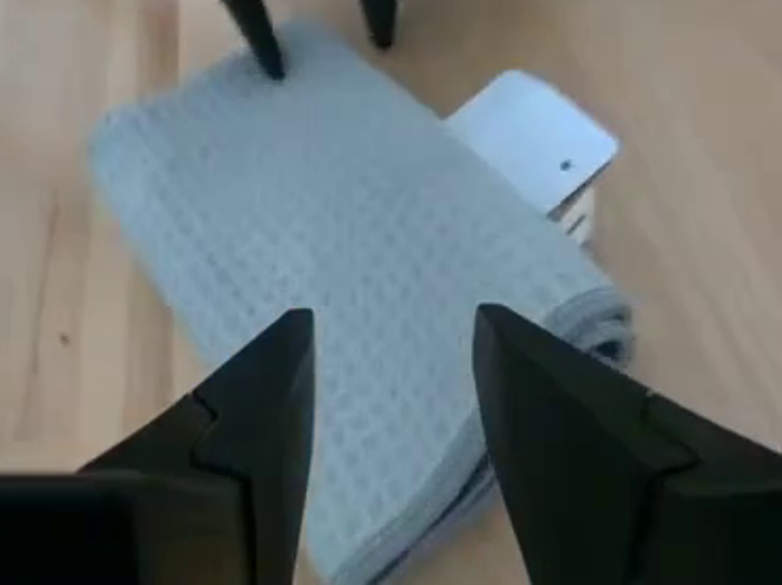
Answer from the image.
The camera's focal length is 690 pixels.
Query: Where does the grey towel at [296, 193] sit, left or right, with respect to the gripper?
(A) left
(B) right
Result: (A)
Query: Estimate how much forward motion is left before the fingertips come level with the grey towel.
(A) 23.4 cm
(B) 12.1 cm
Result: (B)
